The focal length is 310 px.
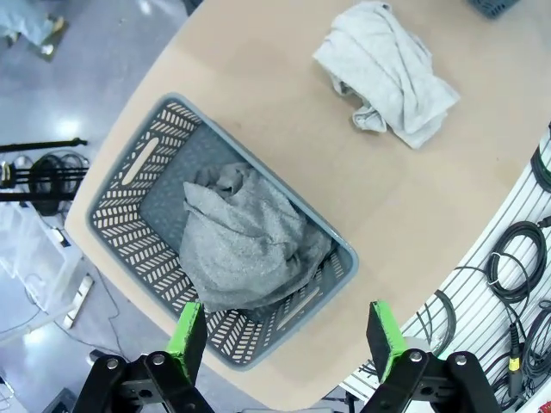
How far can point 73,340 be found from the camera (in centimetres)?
164.1

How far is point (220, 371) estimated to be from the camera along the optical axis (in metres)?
0.511

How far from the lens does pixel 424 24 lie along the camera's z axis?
1.295 feet

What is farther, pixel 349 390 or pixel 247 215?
pixel 349 390

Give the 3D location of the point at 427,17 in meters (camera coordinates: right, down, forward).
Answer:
(0.244, -0.299, 0.392)

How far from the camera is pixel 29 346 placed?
1.765 meters

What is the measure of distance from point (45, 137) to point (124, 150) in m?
1.713

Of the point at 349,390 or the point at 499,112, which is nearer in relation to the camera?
the point at 499,112

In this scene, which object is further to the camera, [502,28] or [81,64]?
[81,64]

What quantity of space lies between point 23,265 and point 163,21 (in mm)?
1729

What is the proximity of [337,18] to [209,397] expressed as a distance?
1.837m

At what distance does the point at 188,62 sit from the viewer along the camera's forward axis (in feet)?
1.503

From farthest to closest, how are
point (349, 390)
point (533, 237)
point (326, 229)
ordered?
point (349, 390)
point (533, 237)
point (326, 229)

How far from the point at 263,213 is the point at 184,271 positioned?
0.490 feet

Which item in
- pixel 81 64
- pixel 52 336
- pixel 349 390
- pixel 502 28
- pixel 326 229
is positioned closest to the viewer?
pixel 326 229

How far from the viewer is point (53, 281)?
5.228ft

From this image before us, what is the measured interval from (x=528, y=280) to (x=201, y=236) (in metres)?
0.684

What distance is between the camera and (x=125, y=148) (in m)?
0.354

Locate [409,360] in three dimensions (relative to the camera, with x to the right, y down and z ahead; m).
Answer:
(0.045, 0.052, 0.088)

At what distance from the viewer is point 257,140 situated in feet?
1.496

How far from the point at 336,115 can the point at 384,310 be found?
361 mm

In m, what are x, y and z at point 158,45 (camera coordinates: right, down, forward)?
(-0.575, -0.794, 1.336)

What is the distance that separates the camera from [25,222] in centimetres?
147.8
